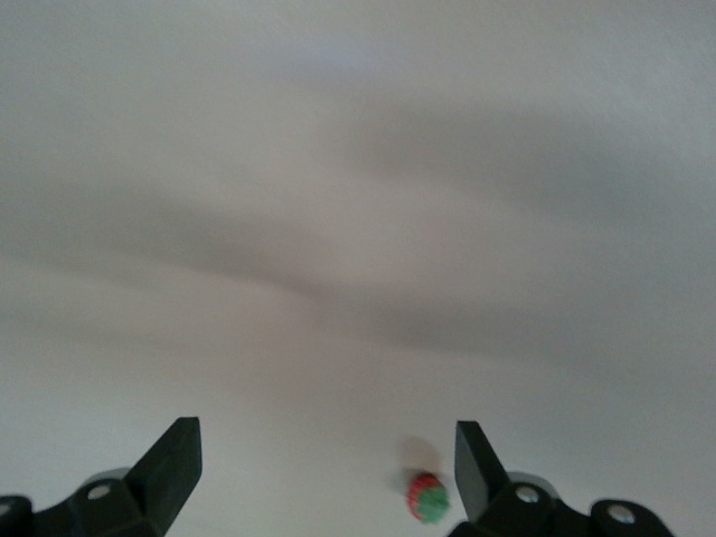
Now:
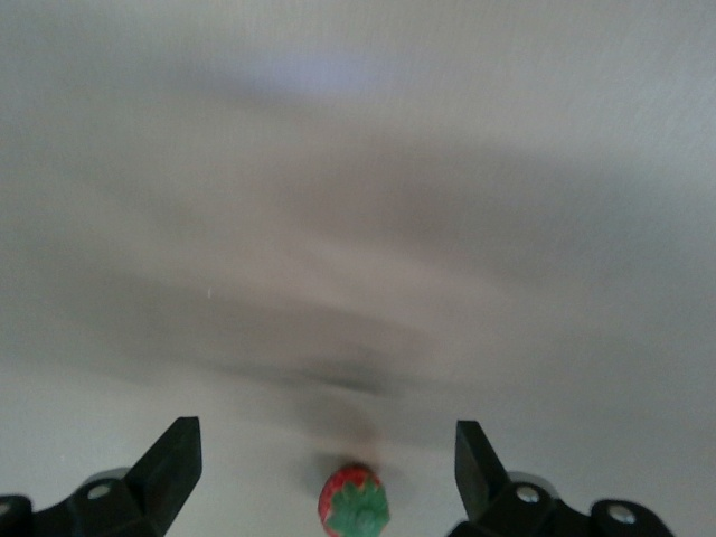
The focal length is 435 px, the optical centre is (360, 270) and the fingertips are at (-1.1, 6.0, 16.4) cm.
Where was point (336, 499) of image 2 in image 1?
[420, 497]
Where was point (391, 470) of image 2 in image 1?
[447, 476]
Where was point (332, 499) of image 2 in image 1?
[417, 497]
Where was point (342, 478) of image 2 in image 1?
[419, 483]
